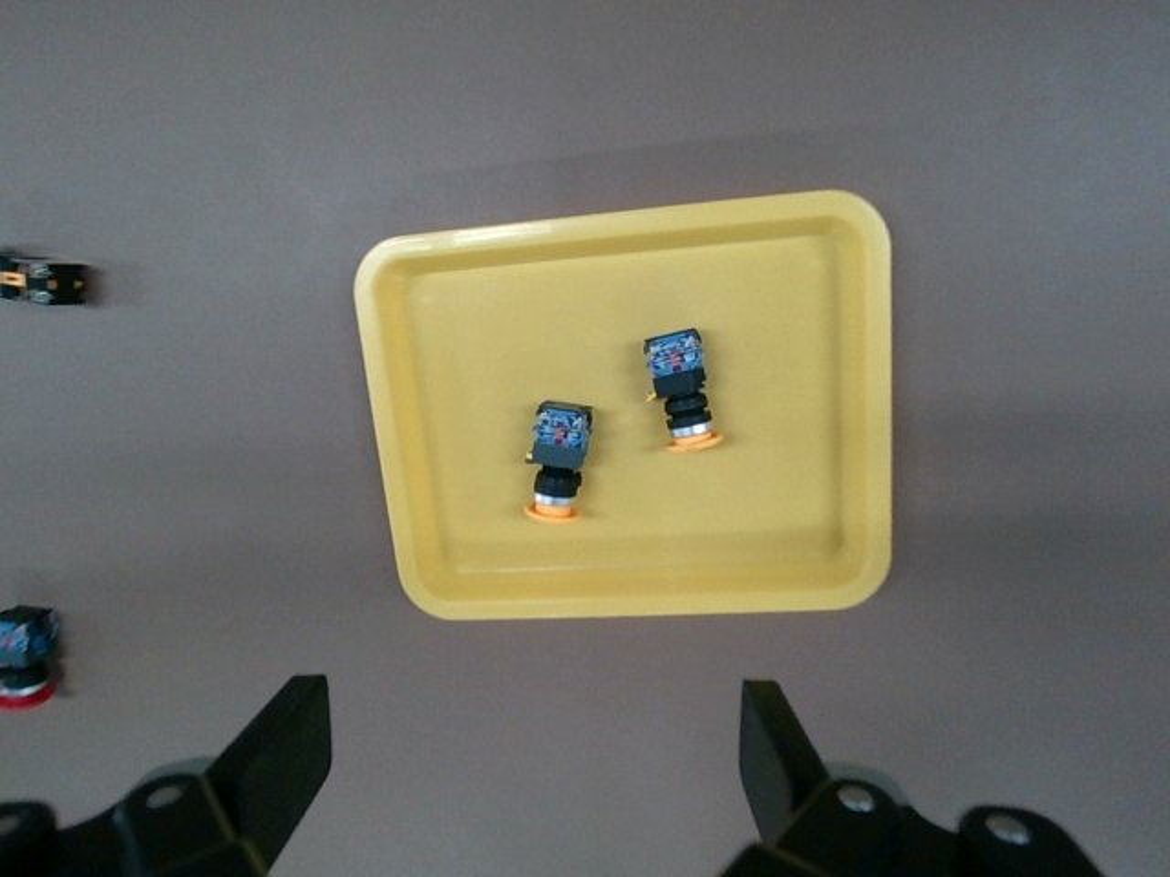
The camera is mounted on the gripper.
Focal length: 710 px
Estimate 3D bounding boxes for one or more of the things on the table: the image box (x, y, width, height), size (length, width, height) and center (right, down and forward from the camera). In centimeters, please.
yellow plastic tray: [355, 192, 535, 427], [33.4, 26.8, 2.6], [2.5, -1.0, 47.1] cm

